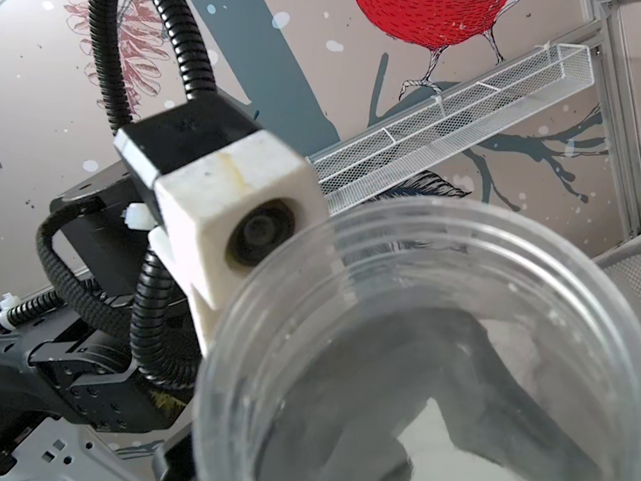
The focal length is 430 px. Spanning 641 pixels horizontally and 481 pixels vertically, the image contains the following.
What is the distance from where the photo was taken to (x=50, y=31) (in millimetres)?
606

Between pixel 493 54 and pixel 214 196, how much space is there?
0.664m

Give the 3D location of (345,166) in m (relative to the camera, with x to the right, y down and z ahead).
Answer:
(0.043, -0.101, 0.636)

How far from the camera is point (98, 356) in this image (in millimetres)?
260

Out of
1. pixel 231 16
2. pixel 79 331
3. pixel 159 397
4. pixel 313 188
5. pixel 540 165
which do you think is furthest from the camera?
pixel 540 165

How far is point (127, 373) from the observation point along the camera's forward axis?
246 millimetres

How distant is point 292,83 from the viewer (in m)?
0.641

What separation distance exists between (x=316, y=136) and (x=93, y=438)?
0.429 meters

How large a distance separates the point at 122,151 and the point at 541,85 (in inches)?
25.09

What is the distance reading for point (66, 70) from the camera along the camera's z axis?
622mm

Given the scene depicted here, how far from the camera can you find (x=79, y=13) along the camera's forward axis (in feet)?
1.966

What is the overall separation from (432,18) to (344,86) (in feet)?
0.534

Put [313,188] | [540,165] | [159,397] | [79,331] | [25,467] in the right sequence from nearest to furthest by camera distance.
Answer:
[313,188] → [159,397] → [79,331] → [25,467] → [540,165]

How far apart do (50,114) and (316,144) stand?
331mm

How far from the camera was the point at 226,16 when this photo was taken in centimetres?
60.8

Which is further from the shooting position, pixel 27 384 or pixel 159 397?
pixel 27 384

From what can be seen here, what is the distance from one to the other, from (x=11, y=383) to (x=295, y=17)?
492 mm

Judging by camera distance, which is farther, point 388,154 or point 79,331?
point 388,154

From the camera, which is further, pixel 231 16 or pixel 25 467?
pixel 231 16

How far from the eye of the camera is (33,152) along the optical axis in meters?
0.655

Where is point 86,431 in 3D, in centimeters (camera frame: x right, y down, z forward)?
(-20.3, 16.2, 45.7)

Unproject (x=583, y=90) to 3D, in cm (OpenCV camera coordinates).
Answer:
(45.5, -24.3, 66.2)

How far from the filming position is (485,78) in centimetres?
62.6
